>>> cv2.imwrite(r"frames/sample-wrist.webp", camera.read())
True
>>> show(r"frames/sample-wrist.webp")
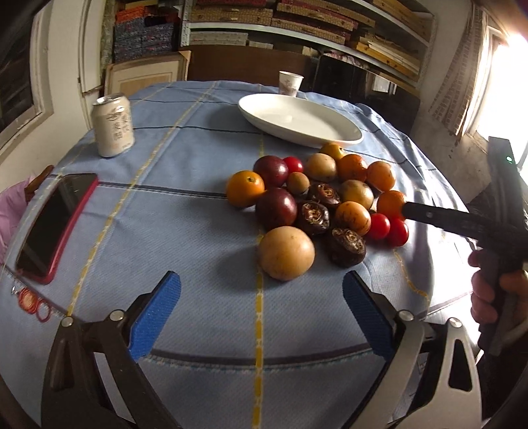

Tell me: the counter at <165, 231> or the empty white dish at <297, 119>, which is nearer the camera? The counter
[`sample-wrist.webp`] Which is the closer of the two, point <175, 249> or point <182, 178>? Point <175, 249>
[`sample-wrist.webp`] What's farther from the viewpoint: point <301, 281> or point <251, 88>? Point <251, 88>
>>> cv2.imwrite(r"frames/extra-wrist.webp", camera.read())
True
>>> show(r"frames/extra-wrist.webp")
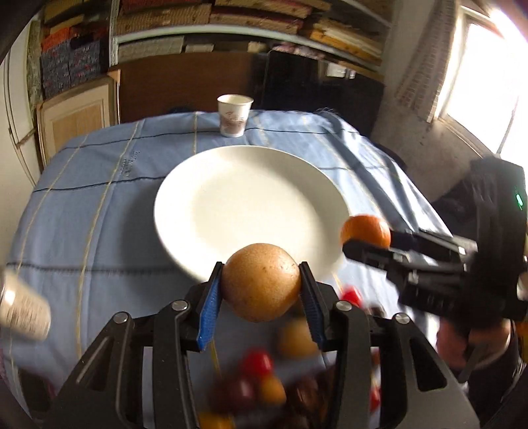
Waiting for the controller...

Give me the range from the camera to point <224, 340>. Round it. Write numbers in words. Seventeen centimetres
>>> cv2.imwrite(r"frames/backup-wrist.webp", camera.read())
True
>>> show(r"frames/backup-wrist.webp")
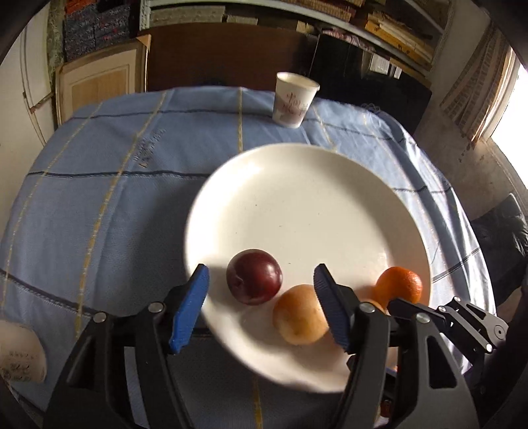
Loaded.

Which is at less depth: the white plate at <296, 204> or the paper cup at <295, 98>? The white plate
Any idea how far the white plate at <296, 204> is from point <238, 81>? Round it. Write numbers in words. One hundred two centimetres
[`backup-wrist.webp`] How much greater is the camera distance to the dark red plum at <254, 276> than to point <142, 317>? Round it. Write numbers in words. Seven centimetres
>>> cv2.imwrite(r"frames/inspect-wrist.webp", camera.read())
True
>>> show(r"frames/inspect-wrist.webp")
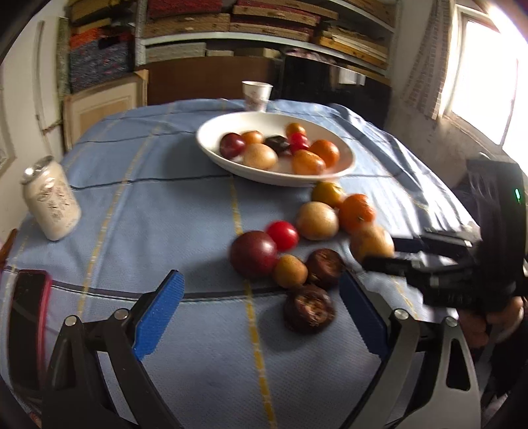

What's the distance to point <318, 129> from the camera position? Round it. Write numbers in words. Thirty-eight centimetres
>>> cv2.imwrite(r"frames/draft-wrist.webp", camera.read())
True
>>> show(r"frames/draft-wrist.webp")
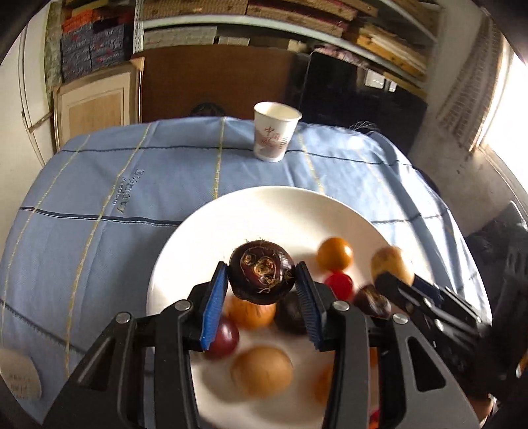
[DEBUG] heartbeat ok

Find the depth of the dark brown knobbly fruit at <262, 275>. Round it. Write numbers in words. Eleven centimetres
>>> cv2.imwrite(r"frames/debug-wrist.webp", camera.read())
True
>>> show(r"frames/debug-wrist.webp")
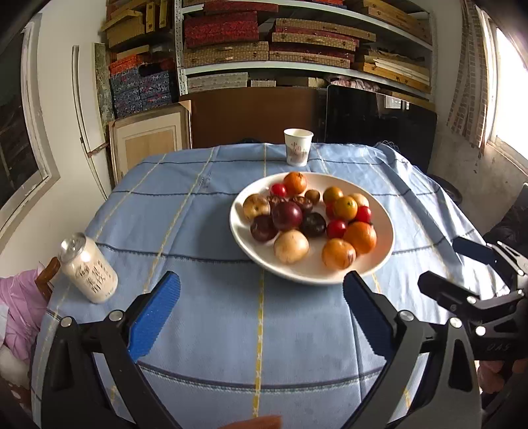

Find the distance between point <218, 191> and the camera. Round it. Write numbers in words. Forty-one centimetres
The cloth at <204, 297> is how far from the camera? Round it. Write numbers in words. Twenty-three centimetres
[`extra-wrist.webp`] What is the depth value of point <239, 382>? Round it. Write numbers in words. Twelve centimetres
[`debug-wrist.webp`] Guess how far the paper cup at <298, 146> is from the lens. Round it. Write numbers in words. Forty-six centimetres
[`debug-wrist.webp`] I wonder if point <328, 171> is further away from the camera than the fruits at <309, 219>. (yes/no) Yes
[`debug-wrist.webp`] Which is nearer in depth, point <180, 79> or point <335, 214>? Point <335, 214>
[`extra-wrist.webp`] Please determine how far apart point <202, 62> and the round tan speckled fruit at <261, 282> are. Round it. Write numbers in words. One hundred twenty-three centimetres
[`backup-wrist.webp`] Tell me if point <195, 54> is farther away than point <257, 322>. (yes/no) Yes
